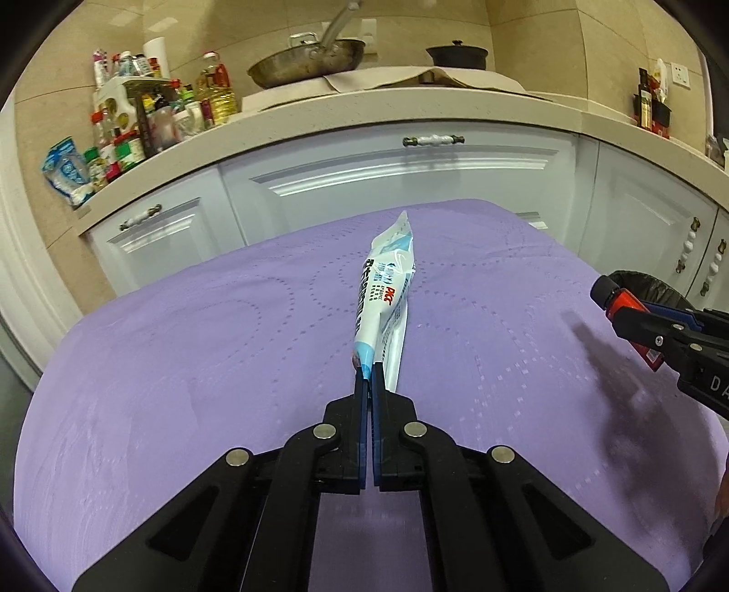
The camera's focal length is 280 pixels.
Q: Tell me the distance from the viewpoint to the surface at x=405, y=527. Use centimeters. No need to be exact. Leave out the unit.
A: 10
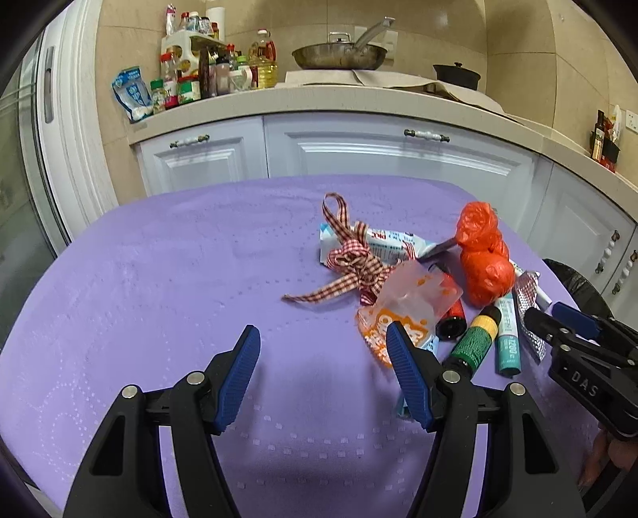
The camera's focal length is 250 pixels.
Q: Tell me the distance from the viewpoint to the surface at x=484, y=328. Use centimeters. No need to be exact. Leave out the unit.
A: 14
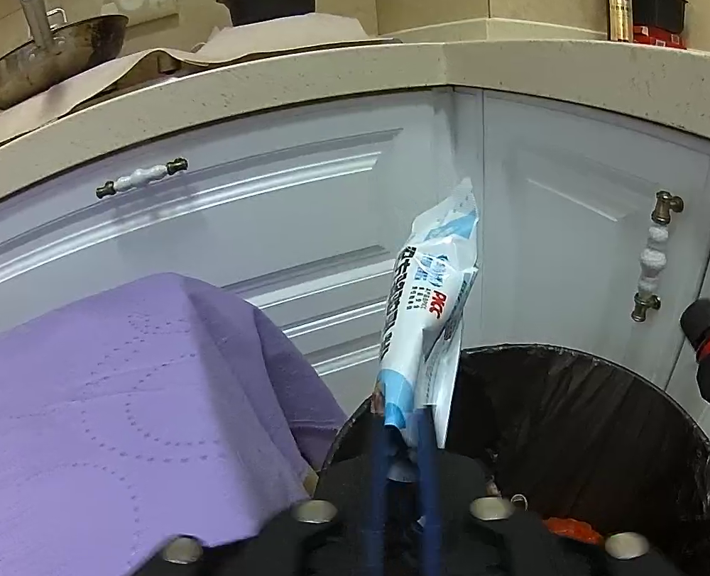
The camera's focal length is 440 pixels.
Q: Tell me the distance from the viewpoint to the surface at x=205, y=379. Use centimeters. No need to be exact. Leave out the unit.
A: 25
